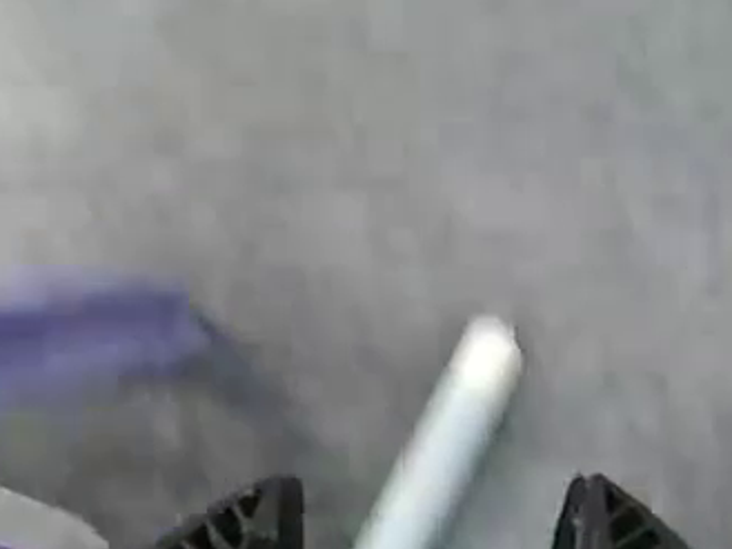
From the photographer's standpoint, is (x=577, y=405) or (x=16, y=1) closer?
(x=577, y=405)

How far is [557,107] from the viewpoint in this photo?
0.237 m

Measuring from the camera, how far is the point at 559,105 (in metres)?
0.237

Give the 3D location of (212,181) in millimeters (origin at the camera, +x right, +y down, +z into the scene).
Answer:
(-40, -24, 263)

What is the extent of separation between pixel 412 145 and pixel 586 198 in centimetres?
4.5

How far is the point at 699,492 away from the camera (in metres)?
0.194

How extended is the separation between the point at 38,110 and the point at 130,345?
103 mm

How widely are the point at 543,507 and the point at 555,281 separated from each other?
49 millimetres

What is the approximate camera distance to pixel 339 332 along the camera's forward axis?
0.768 ft

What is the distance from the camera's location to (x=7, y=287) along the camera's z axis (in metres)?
0.272

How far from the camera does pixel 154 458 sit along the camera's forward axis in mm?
239

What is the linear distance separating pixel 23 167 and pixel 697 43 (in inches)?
7.16

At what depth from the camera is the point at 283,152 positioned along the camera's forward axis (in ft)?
0.848

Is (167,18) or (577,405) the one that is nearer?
(577,405)

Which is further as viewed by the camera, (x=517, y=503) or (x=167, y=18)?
(x=167, y=18)

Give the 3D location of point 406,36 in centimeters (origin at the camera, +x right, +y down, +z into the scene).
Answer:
(1.0, -6.0, 25.9)

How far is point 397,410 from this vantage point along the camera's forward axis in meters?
0.222

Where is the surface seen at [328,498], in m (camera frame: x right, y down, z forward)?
(-0.008, 0.050, 0.220)

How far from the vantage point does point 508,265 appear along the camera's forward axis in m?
0.226

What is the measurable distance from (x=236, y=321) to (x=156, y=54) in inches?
3.48

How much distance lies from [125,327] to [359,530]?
0.224 feet
